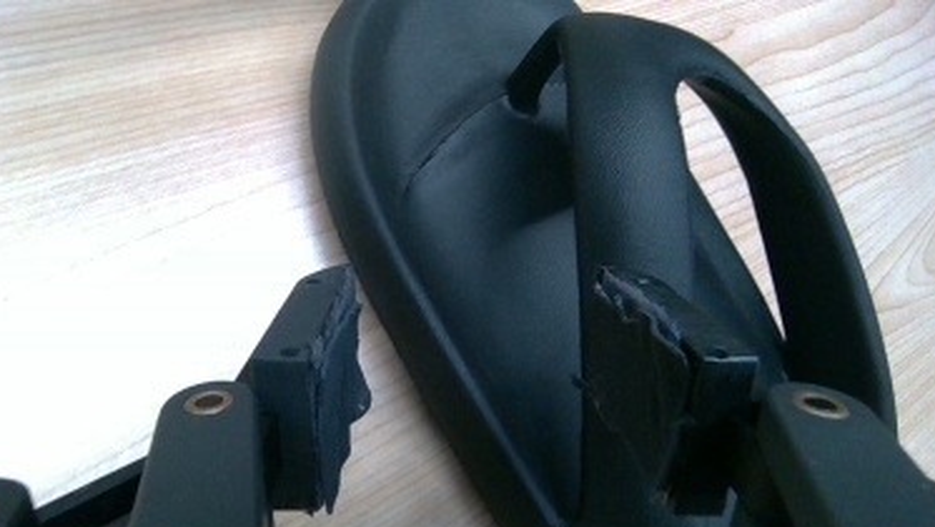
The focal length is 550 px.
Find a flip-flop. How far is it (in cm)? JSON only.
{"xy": [507, 181], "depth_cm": 16.9}
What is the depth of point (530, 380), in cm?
14.9
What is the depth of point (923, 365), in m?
0.216
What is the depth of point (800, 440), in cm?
6.2
